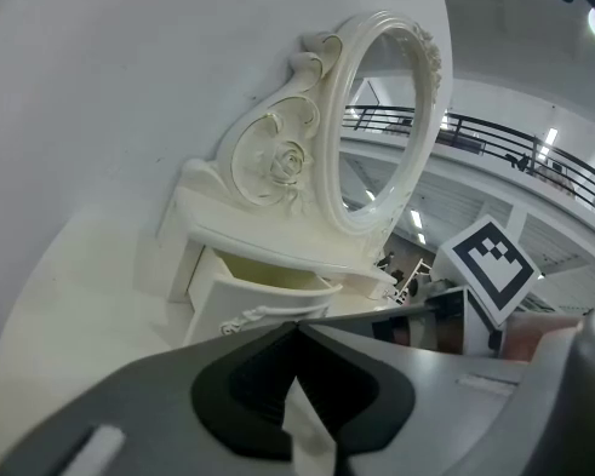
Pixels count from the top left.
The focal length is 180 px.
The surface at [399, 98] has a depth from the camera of 3286 millimetres.
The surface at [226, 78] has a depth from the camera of 193 millimetres.
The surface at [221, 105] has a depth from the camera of 210 millimetres.
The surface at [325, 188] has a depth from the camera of 344 millimetres.
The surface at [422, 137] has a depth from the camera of 562 millimetres.
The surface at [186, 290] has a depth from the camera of 154 millimetres.
